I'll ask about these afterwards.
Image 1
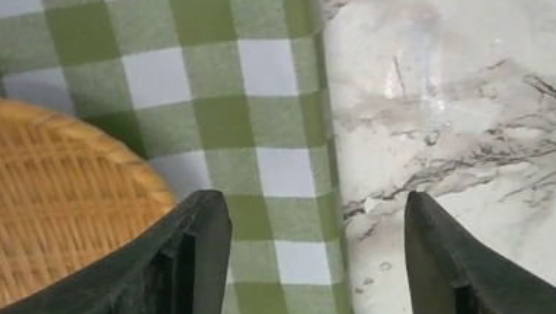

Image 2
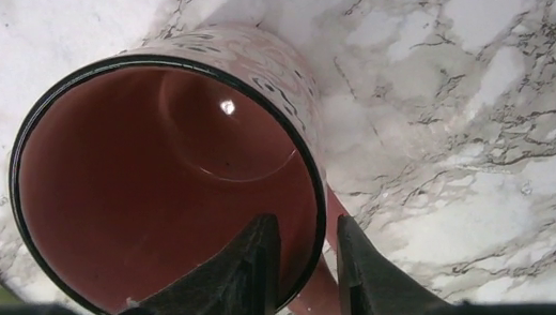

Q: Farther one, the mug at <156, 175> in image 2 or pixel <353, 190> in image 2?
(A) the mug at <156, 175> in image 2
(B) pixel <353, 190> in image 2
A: B
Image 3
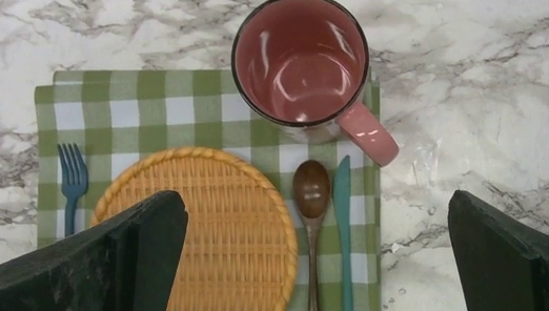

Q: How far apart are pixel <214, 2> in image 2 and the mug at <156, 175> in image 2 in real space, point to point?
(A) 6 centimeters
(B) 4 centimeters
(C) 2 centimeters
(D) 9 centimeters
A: D
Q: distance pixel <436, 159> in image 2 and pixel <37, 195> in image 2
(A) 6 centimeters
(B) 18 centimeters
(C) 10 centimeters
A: B
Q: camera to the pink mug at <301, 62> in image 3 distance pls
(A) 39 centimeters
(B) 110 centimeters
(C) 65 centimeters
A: A
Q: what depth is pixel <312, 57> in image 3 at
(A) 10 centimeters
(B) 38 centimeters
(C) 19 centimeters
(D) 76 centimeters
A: B
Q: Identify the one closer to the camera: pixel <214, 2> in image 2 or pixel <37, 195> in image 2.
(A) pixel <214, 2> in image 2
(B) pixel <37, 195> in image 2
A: B
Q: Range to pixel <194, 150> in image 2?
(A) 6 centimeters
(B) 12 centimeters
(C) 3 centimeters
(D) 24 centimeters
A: D
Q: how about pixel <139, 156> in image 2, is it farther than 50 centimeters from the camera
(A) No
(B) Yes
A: A
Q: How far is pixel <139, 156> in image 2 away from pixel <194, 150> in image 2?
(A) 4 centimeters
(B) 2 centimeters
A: A
